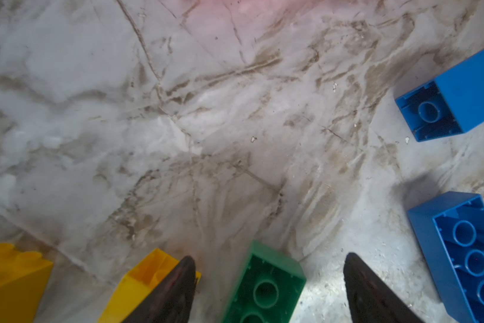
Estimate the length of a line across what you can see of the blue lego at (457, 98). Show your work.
True size ≈ 3.1 cm
Edge pixels: (443, 73), (473, 127)
Apparent size = √((473 − 443)² + (127 − 73)²) = 62 px
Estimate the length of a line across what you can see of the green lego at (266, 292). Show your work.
True size ≈ 3.2 cm
Edge pixels: (237, 281), (296, 304)
Apparent size = √((296 − 237)² + (304 − 281)²) = 63 px
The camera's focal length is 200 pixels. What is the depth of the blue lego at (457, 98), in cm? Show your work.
Depth = focal length × true size / apparent size = 200 × 3.1 / 62 = 10.0 cm
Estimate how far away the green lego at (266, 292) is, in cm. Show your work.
Depth = focal length × true size / apparent size = 200 × 3.2 / 63 = 10.2 cm
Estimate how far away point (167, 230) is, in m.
0.123
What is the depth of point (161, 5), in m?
0.133
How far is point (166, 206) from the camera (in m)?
0.124
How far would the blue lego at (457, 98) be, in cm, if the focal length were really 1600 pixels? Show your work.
Depth = focal length × true size / apparent size = 1600 × 3.1 / 62 = 80.0 cm
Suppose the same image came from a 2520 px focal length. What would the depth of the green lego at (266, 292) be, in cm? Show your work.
Depth = focal length × true size / apparent size = 2520 × 3.2 / 63 = 128.0 cm
